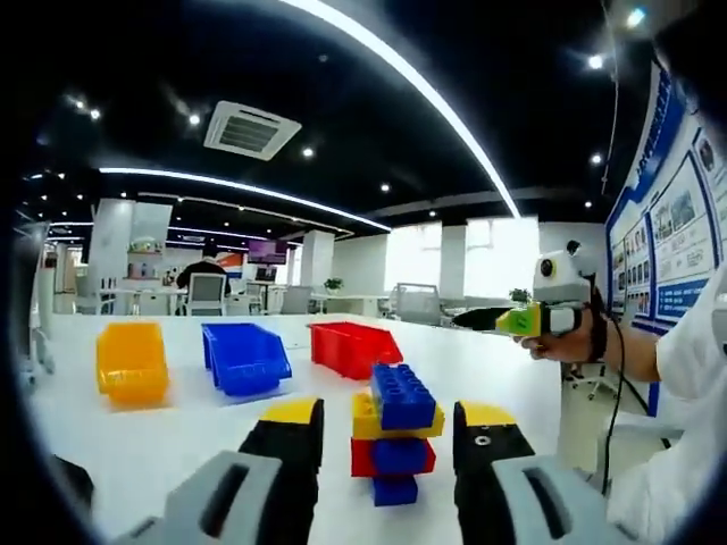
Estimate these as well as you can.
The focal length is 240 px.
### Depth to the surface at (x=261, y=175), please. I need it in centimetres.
330cm.

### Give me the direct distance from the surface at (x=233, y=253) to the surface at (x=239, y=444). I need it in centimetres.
622cm.

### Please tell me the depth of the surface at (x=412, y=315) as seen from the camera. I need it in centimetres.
235cm.

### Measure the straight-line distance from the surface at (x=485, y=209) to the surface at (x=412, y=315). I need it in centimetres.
349cm.

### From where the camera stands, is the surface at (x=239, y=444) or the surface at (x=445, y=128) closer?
The surface at (x=239, y=444).

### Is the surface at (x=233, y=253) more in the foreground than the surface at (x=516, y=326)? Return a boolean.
False

